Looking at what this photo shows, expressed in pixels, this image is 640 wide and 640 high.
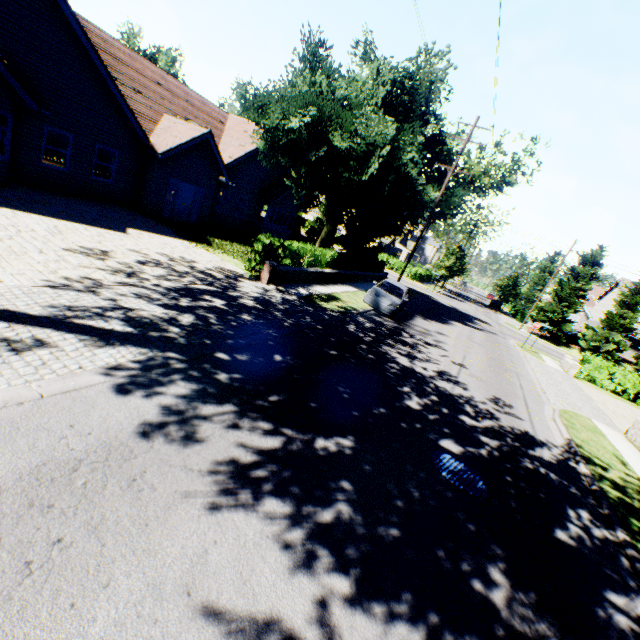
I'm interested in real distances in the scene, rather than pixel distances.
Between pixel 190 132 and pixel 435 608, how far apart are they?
20.8m

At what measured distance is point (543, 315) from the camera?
131ft

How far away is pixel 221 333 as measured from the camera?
7.96m

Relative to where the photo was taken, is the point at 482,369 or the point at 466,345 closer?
the point at 482,369

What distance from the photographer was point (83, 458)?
12.4 feet

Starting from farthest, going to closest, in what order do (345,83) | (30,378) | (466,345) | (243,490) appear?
(345,83)
(466,345)
(30,378)
(243,490)

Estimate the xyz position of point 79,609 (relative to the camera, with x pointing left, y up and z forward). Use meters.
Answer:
(1.97, -2.37, 2.62)

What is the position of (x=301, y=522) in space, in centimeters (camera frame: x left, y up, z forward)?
(24, -260, 411)

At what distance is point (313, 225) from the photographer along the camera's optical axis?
102ft

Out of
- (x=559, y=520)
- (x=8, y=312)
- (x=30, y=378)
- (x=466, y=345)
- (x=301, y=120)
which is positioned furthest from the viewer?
(x=466, y=345)

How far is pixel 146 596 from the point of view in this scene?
285cm

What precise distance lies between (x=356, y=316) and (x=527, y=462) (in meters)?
8.47

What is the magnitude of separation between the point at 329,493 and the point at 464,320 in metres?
26.9

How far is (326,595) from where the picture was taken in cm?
344

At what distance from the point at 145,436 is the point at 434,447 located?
572 centimetres

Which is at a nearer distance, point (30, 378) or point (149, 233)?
point (30, 378)

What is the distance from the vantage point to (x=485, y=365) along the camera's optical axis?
15.9m

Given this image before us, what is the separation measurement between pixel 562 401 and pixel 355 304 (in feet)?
35.4

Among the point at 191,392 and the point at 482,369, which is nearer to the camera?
the point at 191,392

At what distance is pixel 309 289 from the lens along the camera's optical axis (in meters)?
15.7

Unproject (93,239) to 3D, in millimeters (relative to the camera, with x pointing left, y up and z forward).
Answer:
(7565, 2689, 10688)

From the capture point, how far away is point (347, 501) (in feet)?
15.5

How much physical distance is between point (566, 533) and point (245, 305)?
9.44 meters
